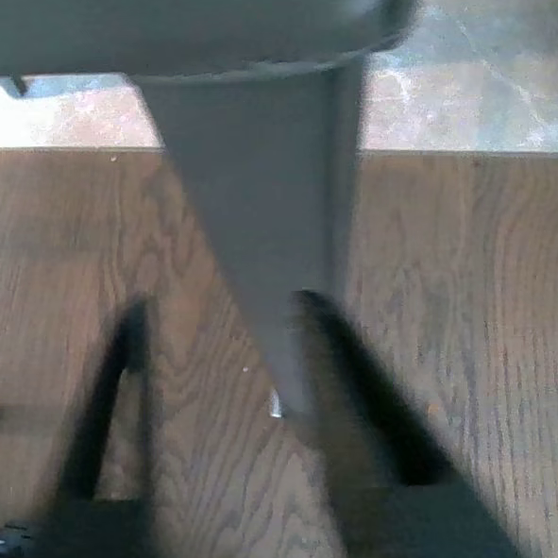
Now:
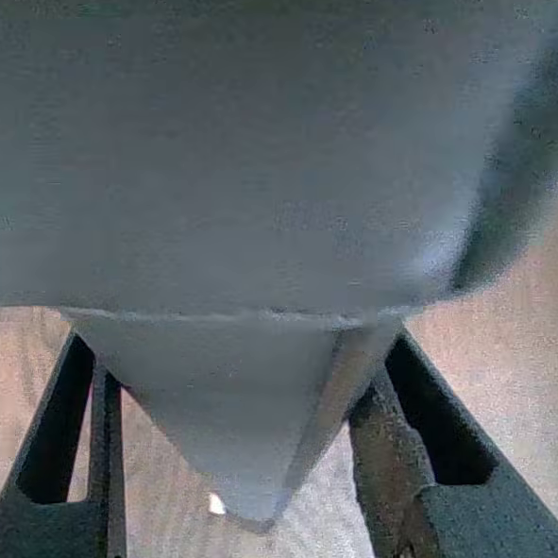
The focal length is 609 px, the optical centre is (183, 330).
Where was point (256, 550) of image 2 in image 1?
[298, 474]
